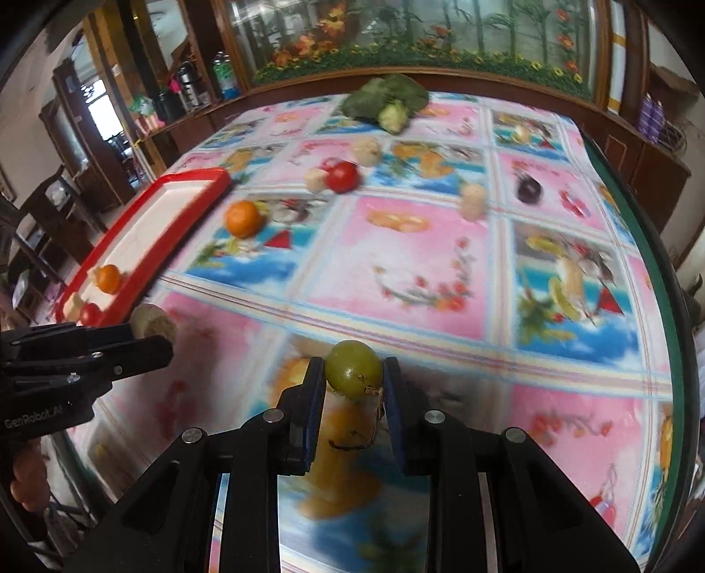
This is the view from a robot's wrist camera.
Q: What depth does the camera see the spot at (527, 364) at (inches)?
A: about 5.2 inches
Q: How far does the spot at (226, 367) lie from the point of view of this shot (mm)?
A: about 165 millimetres
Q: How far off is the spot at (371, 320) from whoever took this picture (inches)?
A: about 6.7 inches
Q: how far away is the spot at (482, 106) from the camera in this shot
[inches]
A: about 13.3 inches
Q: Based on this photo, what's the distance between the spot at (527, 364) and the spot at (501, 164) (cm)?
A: about 24.4 centimetres
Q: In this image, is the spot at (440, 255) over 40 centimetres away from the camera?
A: nope
